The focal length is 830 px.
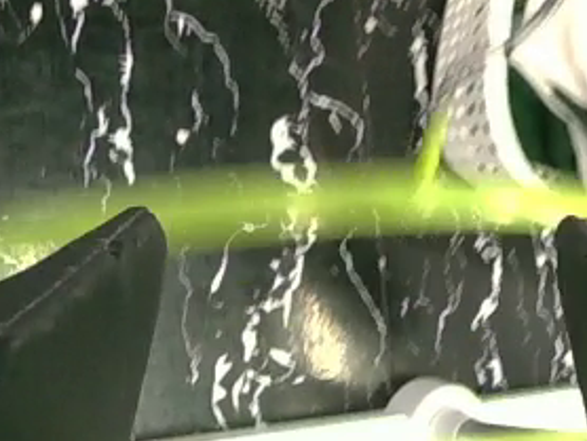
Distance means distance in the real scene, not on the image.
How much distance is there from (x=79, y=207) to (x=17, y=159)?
0.035 meters

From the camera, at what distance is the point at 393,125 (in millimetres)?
482

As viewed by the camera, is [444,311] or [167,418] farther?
[444,311]

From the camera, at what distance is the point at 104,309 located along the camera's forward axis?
0.121 metres

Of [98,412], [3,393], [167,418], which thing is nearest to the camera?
[3,393]

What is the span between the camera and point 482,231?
512 millimetres

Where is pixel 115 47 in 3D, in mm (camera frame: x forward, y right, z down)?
(404, -87, -85)

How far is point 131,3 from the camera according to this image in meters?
0.409

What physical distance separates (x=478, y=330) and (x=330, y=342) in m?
0.106

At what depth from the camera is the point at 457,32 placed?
1.535 feet

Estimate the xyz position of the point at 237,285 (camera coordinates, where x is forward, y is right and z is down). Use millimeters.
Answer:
(433, -28, 32)

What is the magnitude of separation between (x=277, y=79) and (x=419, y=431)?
0.670ft

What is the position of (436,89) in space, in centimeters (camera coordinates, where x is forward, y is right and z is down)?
(48.5, 8.6, -7.9)

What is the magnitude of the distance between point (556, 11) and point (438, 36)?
0.242 feet

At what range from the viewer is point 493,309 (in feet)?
1.689

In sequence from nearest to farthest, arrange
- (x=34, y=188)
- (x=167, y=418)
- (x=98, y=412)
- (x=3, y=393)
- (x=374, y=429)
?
1. (x=3, y=393)
2. (x=98, y=412)
3. (x=34, y=188)
4. (x=167, y=418)
5. (x=374, y=429)

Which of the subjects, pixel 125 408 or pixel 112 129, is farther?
pixel 112 129

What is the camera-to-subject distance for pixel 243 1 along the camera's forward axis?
438 mm

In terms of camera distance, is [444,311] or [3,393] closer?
[3,393]

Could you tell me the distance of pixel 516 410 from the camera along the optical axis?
49.2 cm

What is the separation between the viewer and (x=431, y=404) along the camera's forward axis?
0.457m

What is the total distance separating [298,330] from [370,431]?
0.210 feet

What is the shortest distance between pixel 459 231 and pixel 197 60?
19.3 centimetres
